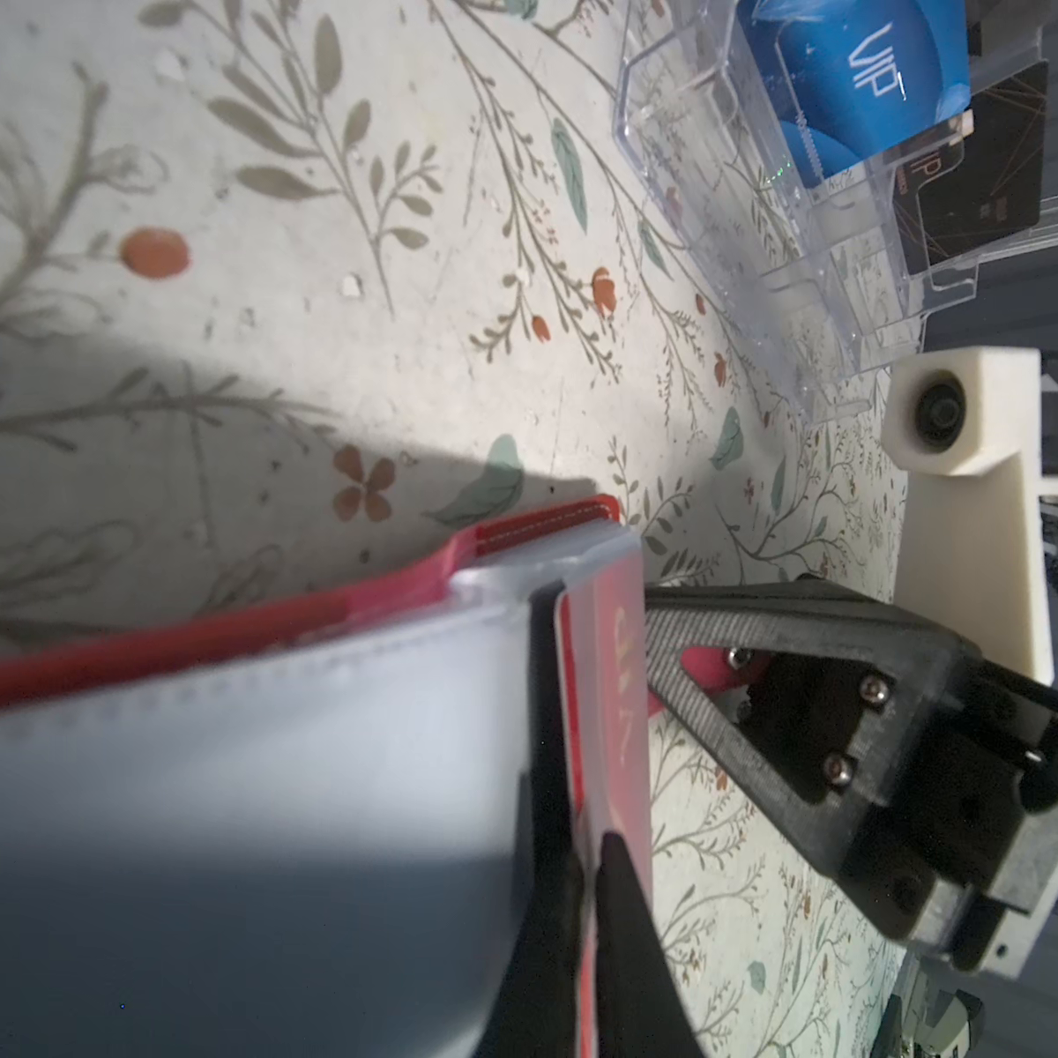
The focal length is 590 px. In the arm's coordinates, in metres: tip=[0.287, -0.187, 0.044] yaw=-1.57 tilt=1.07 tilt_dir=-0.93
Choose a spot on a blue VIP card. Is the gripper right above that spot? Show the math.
Blue VIP card: at (863, 63)
Where the gripper would land: (452, 822)
Offset right in the picture ≈ 0.106 m
Offset up in the picture ≈ 0.190 m
Picture right, in the arm's axes = (cos(yaw), sin(yaw)) = (cos(-1.57), sin(-1.57)) = (0.001, -1.000)
Picture up, in the arm's axes = (-sin(yaw), cos(yaw)) = (1.000, 0.001)
Move = offset right * picture right + offset up * picture up = 0.106 * (0.001, -1.000) + 0.190 * (1.000, 0.001) = (0.190, -0.106) m
New position = tip + move = (0.287, -0.187) + (0.190, -0.106) = (0.477, -0.293) m
Distance to move = sqrt(0.190^2 + (-0.106)^2) = 0.218 m
Lined up (within 0.02 m)? 0.218 >= 0.02, so no
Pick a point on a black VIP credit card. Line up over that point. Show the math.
Black VIP credit card: at (964, 207)
Where the gripper would land: (452, 822)
Offset right in the picture ≈ 0.208 m
Offset up in the picture ≈ 0.191 m
Picture right, in the arm's axes = (cos(yaw), sin(yaw)) = (cos(-1.57), sin(-1.57)) = (0.001, -1.000)
Picture up, in the arm's axes = (-sin(yaw), cos(yaw)) = (1.000, 0.001)
Move = offset right * picture right + offset up * picture up = 0.208 * (0.001, -1.000) + 0.191 * (1.000, 0.001) = (0.191, -0.208) m
New position = tip + move = (0.287, -0.187) + (0.191, -0.208) = (0.478, -0.395) m
Distance to move = sqrt(0.191^2 + (-0.208)^2) = 0.282 m
Lined up before the move (within 0.02 m)? 0.282 >= 0.02, so no
